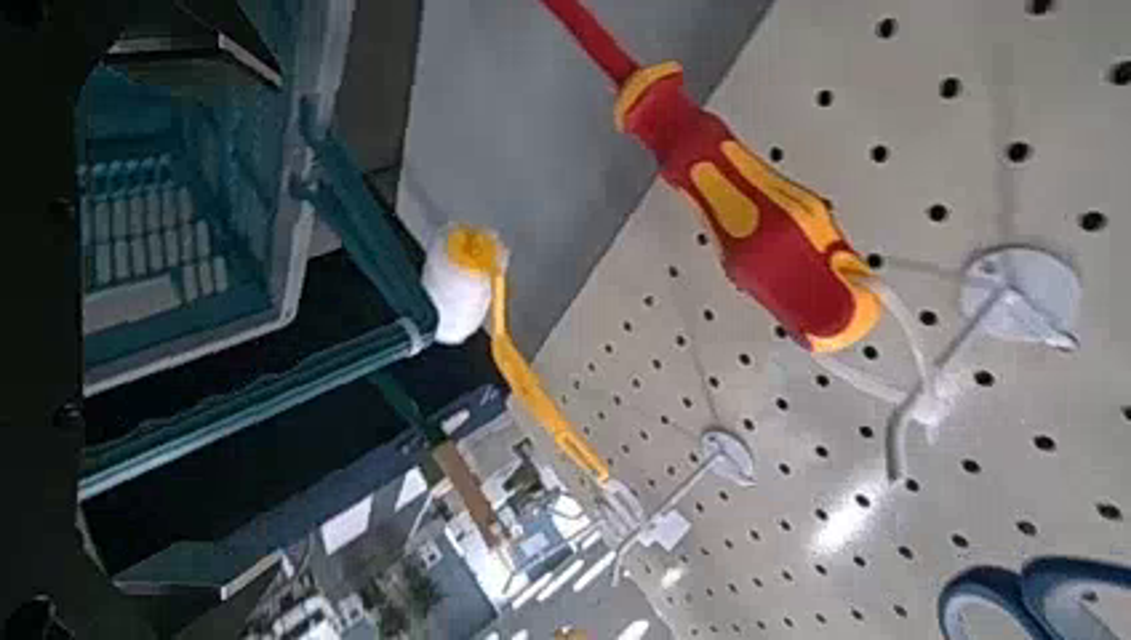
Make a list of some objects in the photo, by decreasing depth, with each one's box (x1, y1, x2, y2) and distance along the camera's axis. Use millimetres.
white pegboard hook: [611, 429, 755, 587]; 327 mm
yellow brush: [424, 227, 611, 485]; 297 mm
white pegboard hook: [886, 248, 1080, 483]; 190 mm
red and yellow screwdriver: [541, 0, 880, 352]; 155 mm

